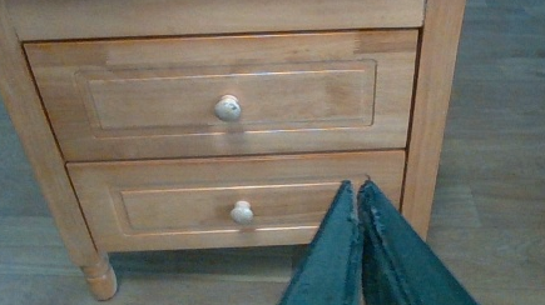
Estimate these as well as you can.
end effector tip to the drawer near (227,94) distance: 40.3 centimetres
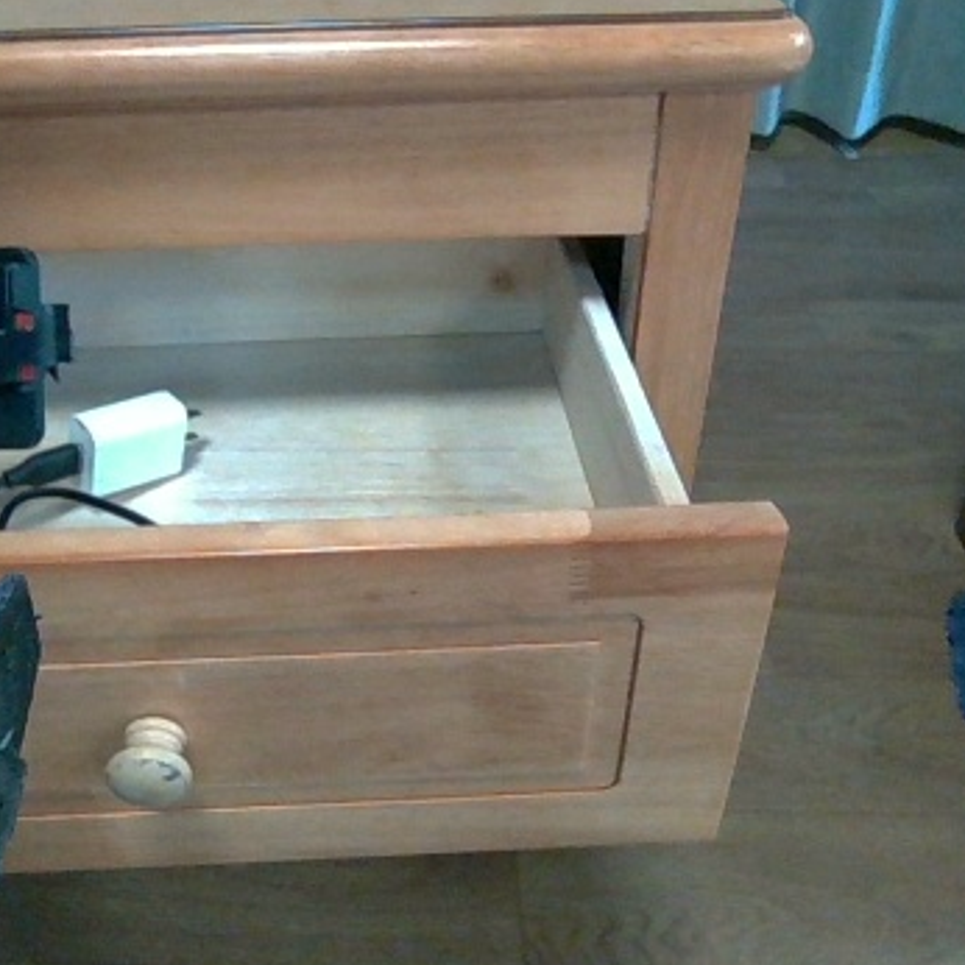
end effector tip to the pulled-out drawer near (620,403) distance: 33.2 centimetres
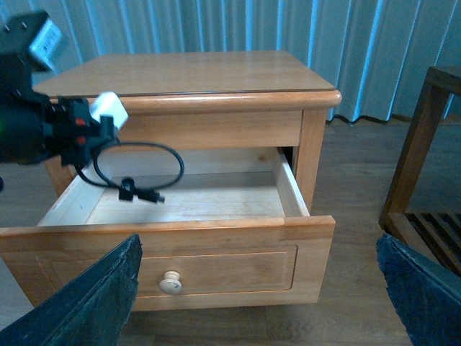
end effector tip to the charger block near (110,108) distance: 24.6 centimetres
